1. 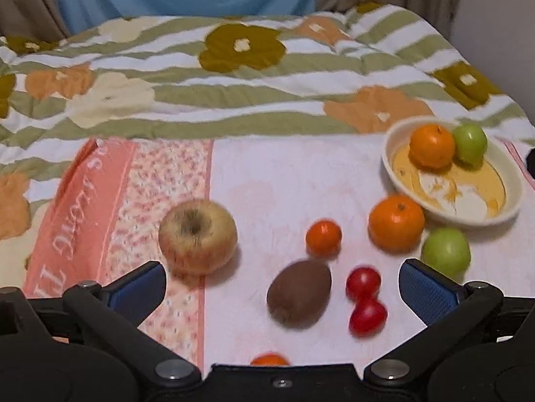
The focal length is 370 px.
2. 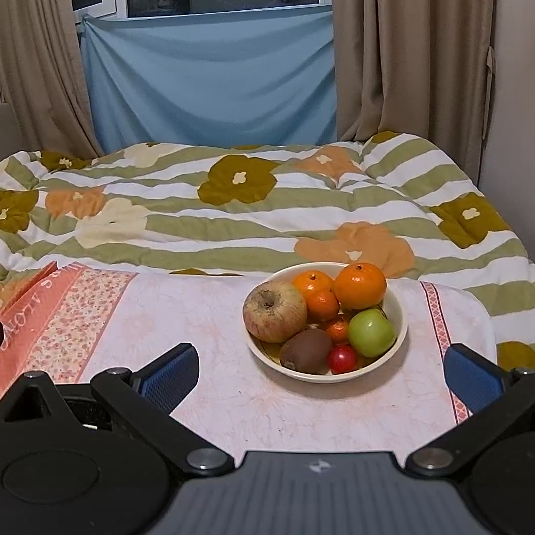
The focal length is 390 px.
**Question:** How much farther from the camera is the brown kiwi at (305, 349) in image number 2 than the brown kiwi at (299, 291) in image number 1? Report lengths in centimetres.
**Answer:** 10.6

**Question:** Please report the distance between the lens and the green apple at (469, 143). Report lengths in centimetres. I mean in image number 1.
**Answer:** 43.7

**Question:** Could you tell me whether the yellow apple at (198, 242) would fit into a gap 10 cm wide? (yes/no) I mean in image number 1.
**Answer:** Yes

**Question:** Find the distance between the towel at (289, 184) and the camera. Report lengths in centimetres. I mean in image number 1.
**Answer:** 43.8

